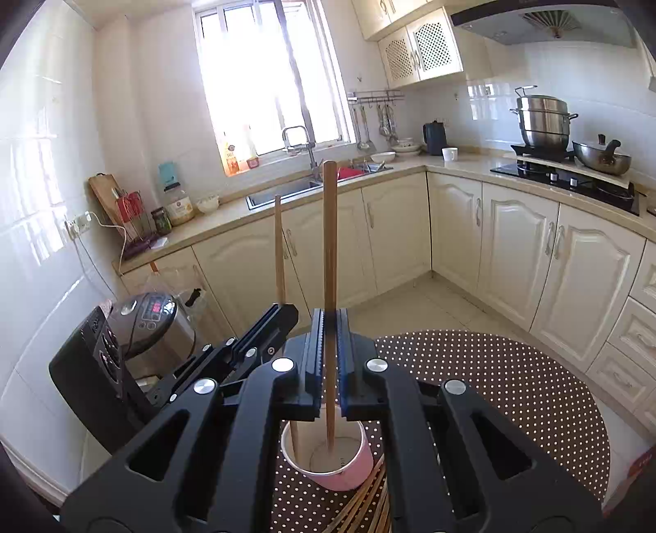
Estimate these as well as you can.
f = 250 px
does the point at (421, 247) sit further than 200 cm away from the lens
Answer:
no
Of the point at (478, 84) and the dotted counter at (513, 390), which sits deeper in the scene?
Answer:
the point at (478, 84)
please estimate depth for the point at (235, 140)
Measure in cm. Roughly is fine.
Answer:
about 151 cm
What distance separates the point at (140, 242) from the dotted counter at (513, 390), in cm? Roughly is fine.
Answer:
about 146 cm
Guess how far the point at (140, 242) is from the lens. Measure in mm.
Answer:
about 1017 mm
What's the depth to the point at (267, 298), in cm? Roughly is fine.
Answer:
about 124 cm
